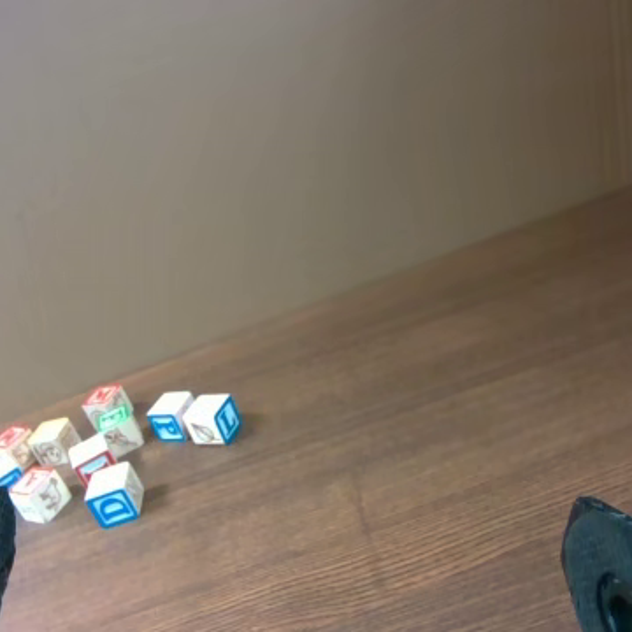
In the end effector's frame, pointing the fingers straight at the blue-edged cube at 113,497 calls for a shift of 12.6 cm left and 21.4 cm down.
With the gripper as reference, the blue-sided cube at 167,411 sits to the left.
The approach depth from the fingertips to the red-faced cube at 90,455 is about 29.1 cm.
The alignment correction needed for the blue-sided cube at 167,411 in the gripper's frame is 10.4 cm left and 20.0 cm down.
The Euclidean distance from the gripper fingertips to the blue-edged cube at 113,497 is 34.5 cm.
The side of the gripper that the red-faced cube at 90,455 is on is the left.
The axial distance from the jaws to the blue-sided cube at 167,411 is 32.7 cm.
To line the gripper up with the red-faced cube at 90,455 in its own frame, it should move 16.0 cm left and 21.8 cm down.
